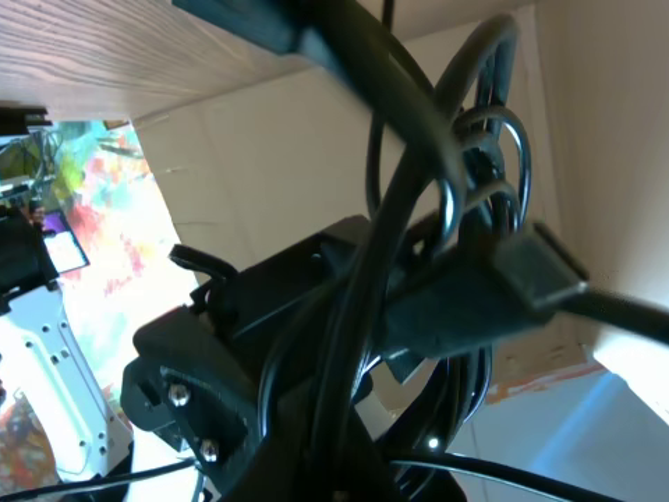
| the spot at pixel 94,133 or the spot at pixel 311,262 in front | spot at pixel 311,262 |
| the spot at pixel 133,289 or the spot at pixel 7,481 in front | spot at pixel 133,289 |
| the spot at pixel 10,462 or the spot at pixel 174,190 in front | spot at pixel 174,190 |
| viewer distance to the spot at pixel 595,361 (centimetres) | 107 |
